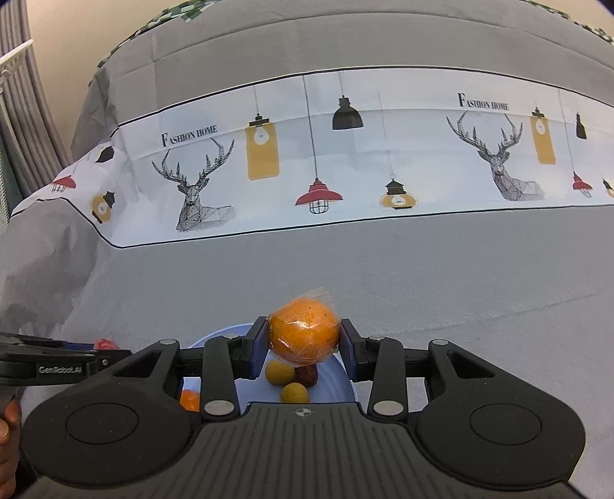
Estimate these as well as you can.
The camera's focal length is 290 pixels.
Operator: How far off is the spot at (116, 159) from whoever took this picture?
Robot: 534 mm
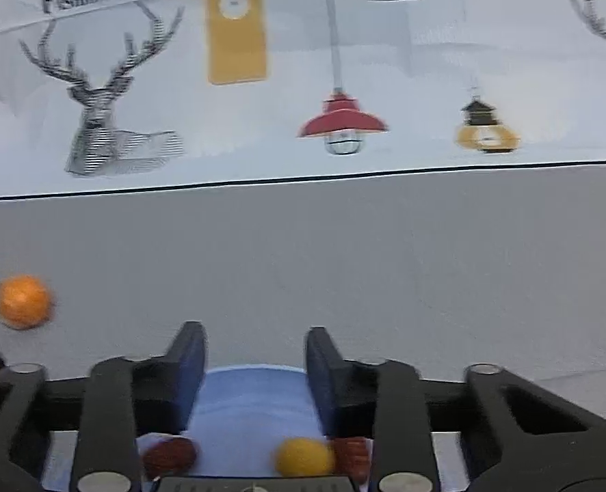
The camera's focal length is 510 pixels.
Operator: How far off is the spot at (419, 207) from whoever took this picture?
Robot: 401 mm
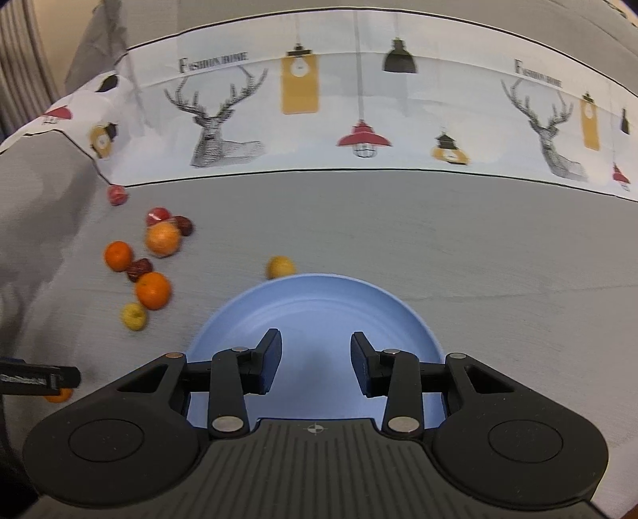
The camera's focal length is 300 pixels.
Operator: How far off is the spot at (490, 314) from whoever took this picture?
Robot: 247 mm
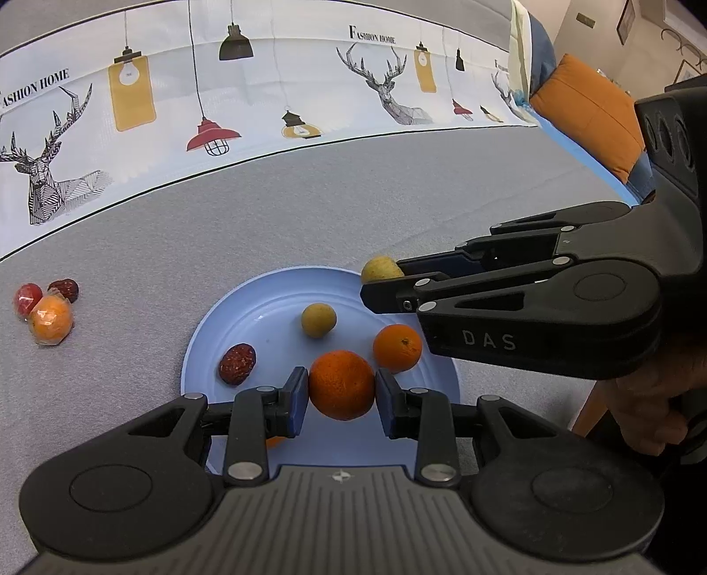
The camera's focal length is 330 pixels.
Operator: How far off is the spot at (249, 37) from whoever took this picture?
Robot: 381 mm
